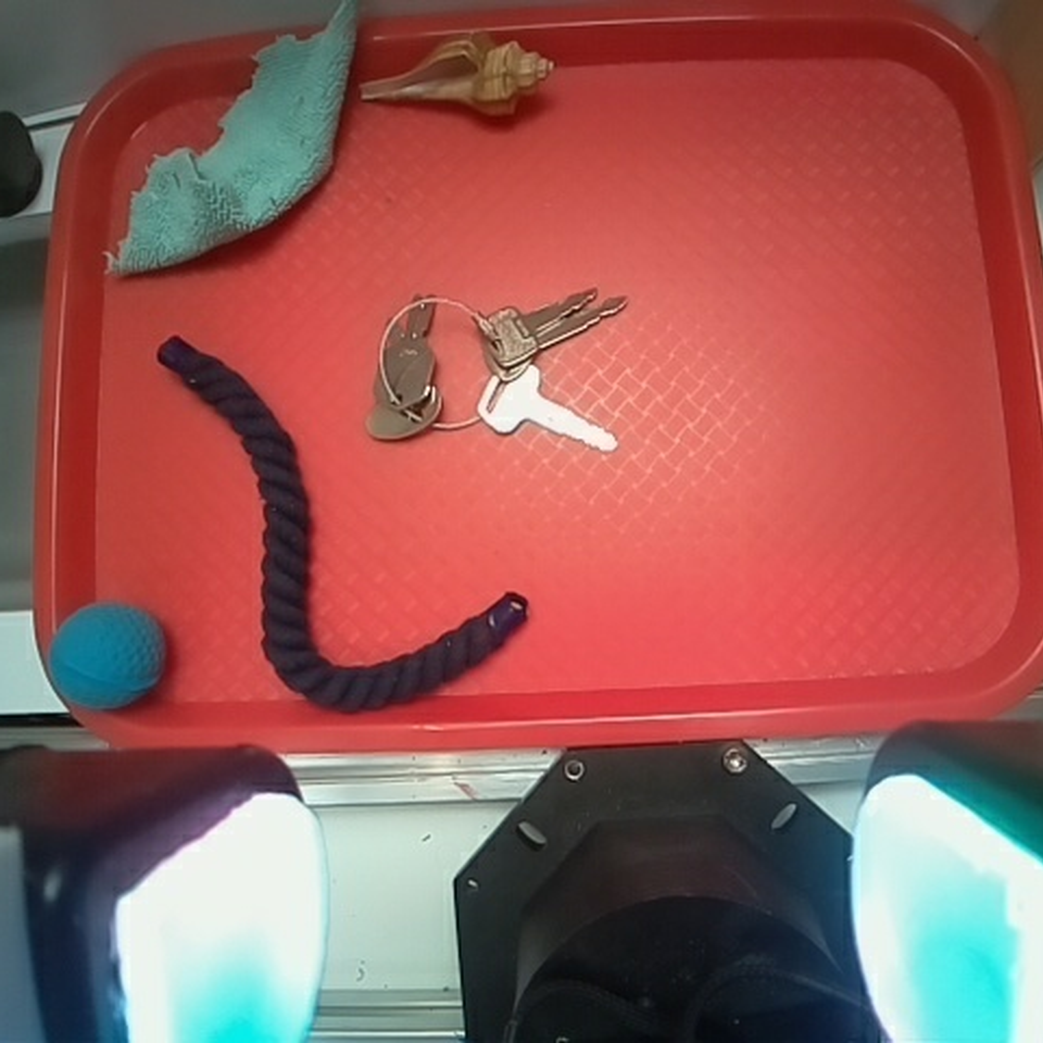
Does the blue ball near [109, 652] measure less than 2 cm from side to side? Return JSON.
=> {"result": false}
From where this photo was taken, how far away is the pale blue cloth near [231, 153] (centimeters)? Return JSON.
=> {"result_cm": 27.1}
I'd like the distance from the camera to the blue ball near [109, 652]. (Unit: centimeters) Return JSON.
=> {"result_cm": 25.4}
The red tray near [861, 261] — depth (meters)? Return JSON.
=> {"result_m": 0.283}
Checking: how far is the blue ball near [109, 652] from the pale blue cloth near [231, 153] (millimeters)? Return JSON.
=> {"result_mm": 197}
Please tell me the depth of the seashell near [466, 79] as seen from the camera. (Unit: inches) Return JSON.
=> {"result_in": 11.0}
